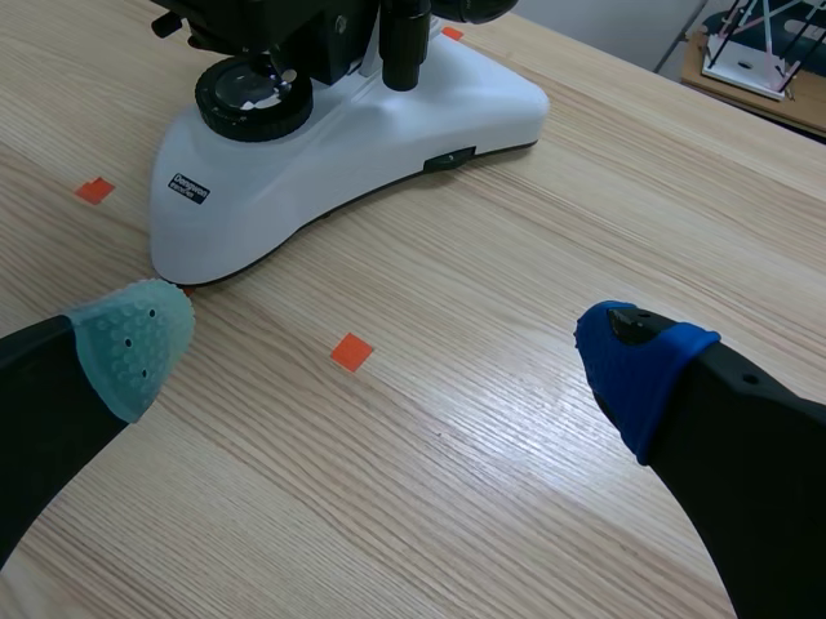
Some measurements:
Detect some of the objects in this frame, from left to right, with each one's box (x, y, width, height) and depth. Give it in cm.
- orange tape square: [75, 177, 40, 28], 34.3 cm
- white microscope: [150, 0, 399, 286], 29.9 cm
- orange tape square: [330, 333, 43, 40], 30.5 cm
- white metal stand: [702, 35, 83, 66], 105.8 cm

